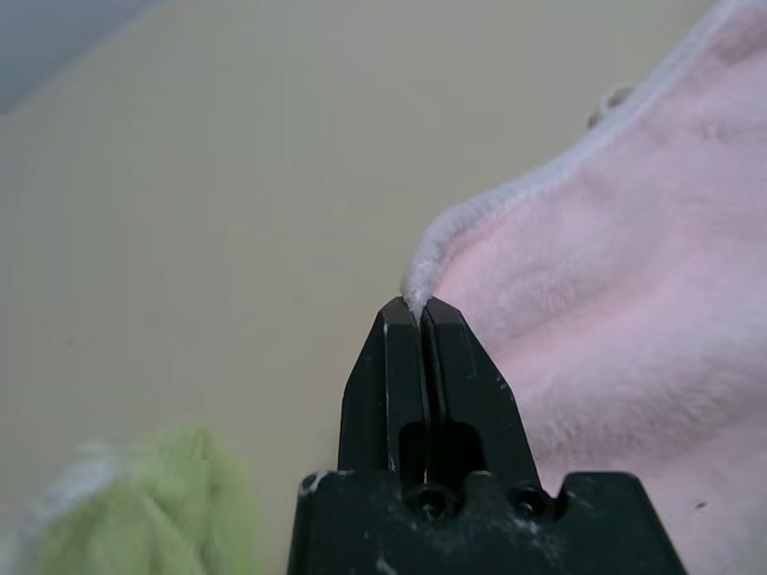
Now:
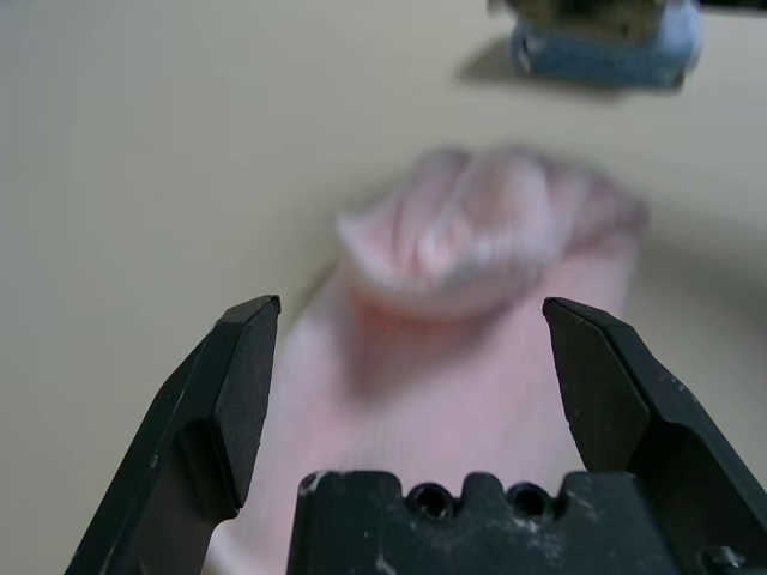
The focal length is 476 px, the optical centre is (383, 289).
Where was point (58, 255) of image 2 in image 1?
[301, 111]
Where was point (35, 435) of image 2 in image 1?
[314, 259]
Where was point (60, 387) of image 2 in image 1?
[327, 219]
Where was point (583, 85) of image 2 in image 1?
out of view
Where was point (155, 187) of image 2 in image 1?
[378, 34]
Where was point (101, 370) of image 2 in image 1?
[361, 202]
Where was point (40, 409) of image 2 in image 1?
[314, 238]
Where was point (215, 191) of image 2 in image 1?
[442, 24]
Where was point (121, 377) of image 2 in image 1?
[382, 207]
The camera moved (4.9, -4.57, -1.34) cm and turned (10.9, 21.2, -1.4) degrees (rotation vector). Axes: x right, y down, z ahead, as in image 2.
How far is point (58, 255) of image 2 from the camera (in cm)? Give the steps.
In image 1: (301, 111)
Lens distortion: small
With the camera's turn undone = (301, 111) rotated by (-10.9, -21.2, 1.4) degrees = (112, 188)
Disparity in y = 188 - 255 = -67 px
Pixels from centre = 188 - 289 = -101 px
Depth = (focal length * move down - pixels from centre * move ahead) / disparity = (476 * (-4.57) - (-101) * (-1.34)) / (-67) = (-2175.32 - 135.34) / (-67) = -2310.66 / (-67) = 34.5 cm
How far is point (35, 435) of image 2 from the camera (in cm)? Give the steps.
In image 1: (314, 259)
Lens distortion: small
With the camera's turn undone = (314, 259) rotated by (-10.9, -21.2, 1.4) degrees = (112, 349)
Disparity in y = 349 - 435 = -86 px
Pixels from centre = 349 - 289 = 60 px
Depth = (focal length * move down - pixels from centre * move ahead) / disparity = (476 * (-4.57) - 60 * (-1.34)) / (-86) = (-2175.32 - (-80.4)) / (-86) = -2094.92 / (-86) = 24.4 cm
